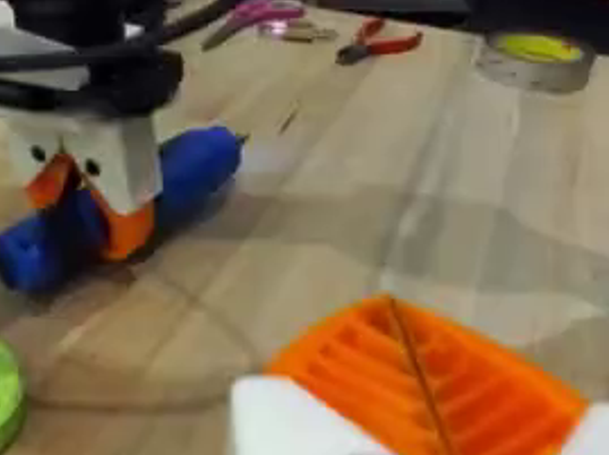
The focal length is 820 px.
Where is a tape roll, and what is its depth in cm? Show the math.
Position in the image: (539, 62)
Edge pixels: (480, 52), (589, 70)
Span in pixels = sqrt((589 - 480)^2 + (70 - 52)^2) = 110 px
Physical span: about 10.3 cm
Distance from the camera = focal length * physical span / span in pixels = 820 * 10.3 / 110 = 76.8 cm
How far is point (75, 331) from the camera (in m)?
0.449
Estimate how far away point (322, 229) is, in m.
0.553
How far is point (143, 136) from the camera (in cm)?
40.6
